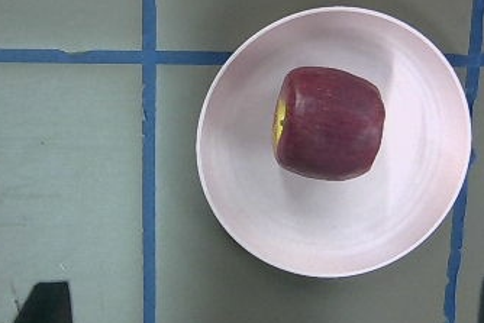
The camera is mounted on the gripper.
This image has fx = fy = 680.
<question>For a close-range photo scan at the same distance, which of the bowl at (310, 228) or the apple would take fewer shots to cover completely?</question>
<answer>The apple.</answer>
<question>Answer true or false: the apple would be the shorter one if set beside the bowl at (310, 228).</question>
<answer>True.</answer>
